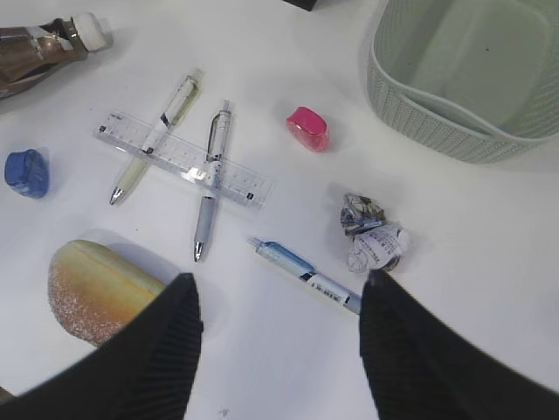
Input: What's the depth to the bread @ [101, 289]? I need it in inches.
Output: 12.0
Input: Depth-wise, which is further back, the spot at [343, 314] or the spot at [403, 402]?
Output: spot at [343, 314]
Input: What is the depth value of the blue-tipped pen @ [306, 274]? I need it in inches.
Output: 13.7
Input: Verify: the spot at [355, 62] has smaller depth from the camera than the spot at [438, 374].
Output: no
Input: Straight-line distance, the spot at [399, 77] to the blue-tipped pen @ [306, 274]? I need it in inches.
Output: 7.9
Input: Distance from camera to the spot at [399, 77]: does it exceed 8 in?
Output: yes
Input: Depth estimate for the spot at [220, 59], please. I need it in inches.
Output: 16.4
Input: If I'm looking through this camera, how far away is the spot at [413, 40]? I need it in inches.
Output: 16.0
